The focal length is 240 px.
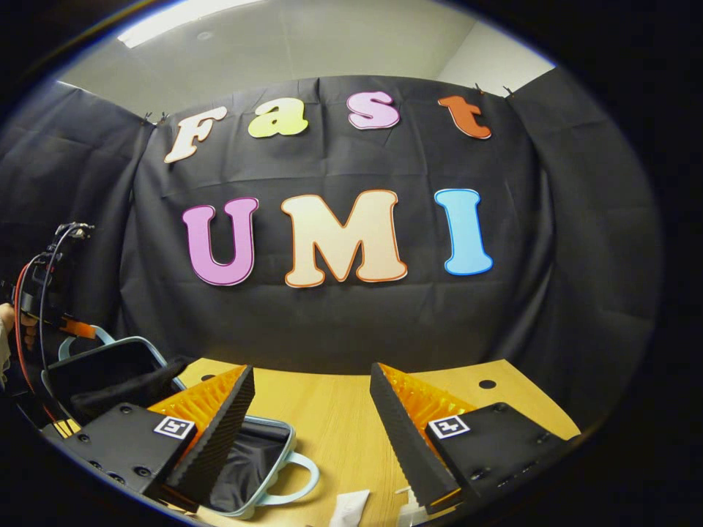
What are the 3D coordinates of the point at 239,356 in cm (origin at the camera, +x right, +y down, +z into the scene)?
(-40.2, 38.9, 72.8)

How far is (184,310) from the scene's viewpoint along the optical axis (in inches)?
28.79

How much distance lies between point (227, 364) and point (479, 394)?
86.5cm

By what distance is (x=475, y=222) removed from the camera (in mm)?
710

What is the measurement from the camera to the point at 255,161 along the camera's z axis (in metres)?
0.739

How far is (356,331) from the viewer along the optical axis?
715 millimetres

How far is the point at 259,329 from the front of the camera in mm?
723

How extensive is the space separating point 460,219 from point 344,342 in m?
0.593

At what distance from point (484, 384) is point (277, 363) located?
69.6cm

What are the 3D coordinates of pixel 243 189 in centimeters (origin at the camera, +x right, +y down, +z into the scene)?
(-37.3, -30.6, 73.2)

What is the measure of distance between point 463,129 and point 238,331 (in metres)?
1.233

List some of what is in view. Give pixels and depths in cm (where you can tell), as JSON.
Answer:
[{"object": "pump bottle", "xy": [410, 509]}, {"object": "bench", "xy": [329, 417], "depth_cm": 46.7}, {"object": "raised lid", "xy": [102, 367]}, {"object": "white tube", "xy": [350, 507]}, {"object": "suitcase", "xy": [256, 468]}]

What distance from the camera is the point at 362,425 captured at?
1.424 feet

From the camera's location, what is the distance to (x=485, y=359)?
2.294 ft

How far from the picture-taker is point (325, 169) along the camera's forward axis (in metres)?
0.744
